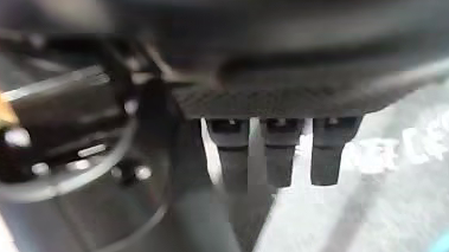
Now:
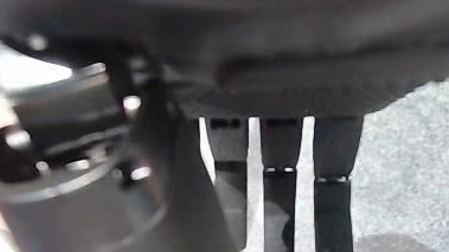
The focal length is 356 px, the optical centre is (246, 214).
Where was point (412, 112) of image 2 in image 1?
out of view
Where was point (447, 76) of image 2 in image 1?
on the gripper
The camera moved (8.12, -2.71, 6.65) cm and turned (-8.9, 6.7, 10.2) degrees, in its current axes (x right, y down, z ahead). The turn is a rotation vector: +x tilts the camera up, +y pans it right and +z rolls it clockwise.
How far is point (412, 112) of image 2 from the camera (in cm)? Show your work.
Match in image 1: out of view, so can't triangulate
Depth ≈ 52.6 cm
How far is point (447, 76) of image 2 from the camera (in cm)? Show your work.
Match in image 1: it moves with the camera, so can't triangulate
Depth ≈ 6.1 cm
